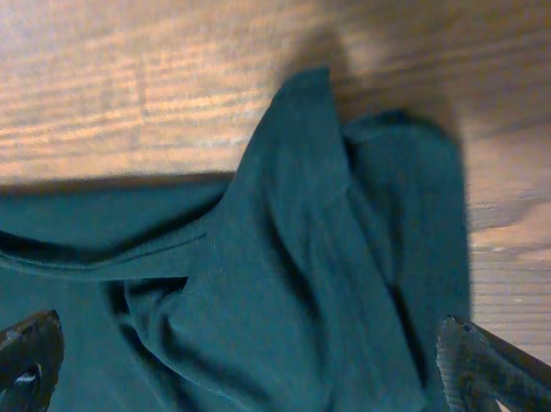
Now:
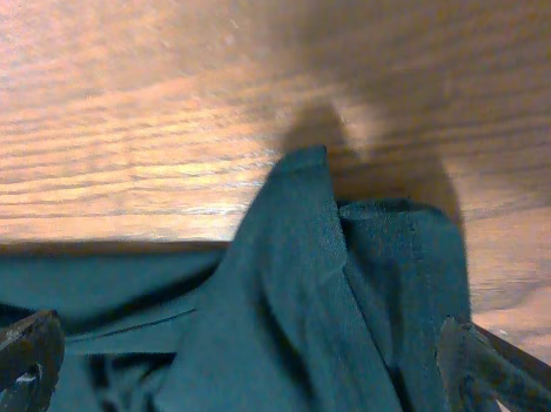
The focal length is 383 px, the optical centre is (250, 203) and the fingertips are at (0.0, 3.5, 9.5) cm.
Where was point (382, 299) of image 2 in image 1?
[383, 219]
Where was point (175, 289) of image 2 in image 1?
[186, 217]
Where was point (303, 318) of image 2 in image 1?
[308, 239]
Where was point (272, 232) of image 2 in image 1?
[277, 156]
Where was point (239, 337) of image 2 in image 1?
[247, 258]
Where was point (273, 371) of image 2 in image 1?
[279, 290]
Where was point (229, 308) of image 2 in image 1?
[237, 231]
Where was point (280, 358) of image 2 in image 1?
[286, 278]
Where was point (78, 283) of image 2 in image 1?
[96, 216]
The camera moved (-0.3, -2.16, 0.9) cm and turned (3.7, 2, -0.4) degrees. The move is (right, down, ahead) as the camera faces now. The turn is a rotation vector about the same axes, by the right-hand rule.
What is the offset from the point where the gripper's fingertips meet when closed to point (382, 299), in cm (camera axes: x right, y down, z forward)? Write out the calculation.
Match in image 1: (383, 219)
Lens distortion: small
Corrected for the turn = (383, 219) rotated by (-3.7, -2, 0.4) degrees = (369, 244)
Parallax in y = 244 - 299 = -55 px
Pixels from centre = 244 - 203 = 41 px
Depth = (focal length × move down - pixels from centre × move ahead) / parallax = (383 × (-2.16) - 41 × 0.9) / (-55) = (-827.28 - 36.9) / (-55) = -864.18 / (-55) = 15.7 cm
Right of the camera = (x - centre x) × depth / focal length = (382 - 250) × 15.7 / 383 = 5.4 cm
Down from the camera = (y - centre y) × depth / focal length = (299 - 203) × 15.7 / 383 = 3.9 cm
Offset = (right, down, depth) - fingertips = (5.4, 3.9, 15.7) - (0.0, 3.5, 9.5) = (5.4, 0.4, 6.2) cm
Would closing now pinch that exact spot? no
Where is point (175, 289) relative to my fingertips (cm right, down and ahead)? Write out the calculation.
Match in image 1: (186, 217)
Lens distortion: small
Corrected for the turn = (186, 217) rotated by (-3.7, -2, 0.4) degrees = (172, 242)
Parallax in y = 242 - 289 = -47 px
Pixels from centre = 242 - 203 = 39 px
Depth = (focal length × move down - pixels from centre × move ahead) / parallax = (383 × (-2.16) - 39 × 0.9) / (-47) = (-827.28 - 35.1) / (-47) = -862.38 / (-47) = 18.3 cm
Right of the camera = (x - centre x) × depth / focal length = (175 - 250) × 18.3 / 383 = -3.6 cm
Down from the camera = (y - centre y) × depth / focal length = (289 - 203) × 18.3 / 383 = 4.1 cm
Offset = (right, down, depth) - fingertips = (-3.6, 4.1, 18.3) - (0.0, 3.5, 9.5) = (-3.6, 0.6, 8.8) cm
Would closing now pinch that exact spot? no
